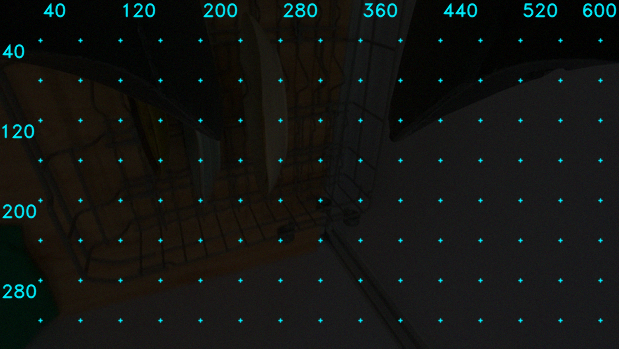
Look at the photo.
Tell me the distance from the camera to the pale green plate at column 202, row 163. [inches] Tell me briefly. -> 11 inches from the camera.
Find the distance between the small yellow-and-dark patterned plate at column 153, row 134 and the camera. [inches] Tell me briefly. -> That's 12 inches.
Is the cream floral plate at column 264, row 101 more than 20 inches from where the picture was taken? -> no
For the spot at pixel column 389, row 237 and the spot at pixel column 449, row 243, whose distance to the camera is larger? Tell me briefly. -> The spot at pixel column 389, row 237 is farther.
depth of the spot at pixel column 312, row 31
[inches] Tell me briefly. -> About 18 inches from the camera.
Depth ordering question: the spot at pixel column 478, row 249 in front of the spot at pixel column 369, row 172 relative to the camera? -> yes
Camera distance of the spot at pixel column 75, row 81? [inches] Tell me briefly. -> That's 14 inches.
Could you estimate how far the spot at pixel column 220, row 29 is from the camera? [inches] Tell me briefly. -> Estimated at 15 inches.
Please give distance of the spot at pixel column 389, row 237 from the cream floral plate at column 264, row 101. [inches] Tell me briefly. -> It's about 15 inches.
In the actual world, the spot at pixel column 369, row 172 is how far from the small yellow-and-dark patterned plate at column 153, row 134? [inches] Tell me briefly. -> roughly 15 inches
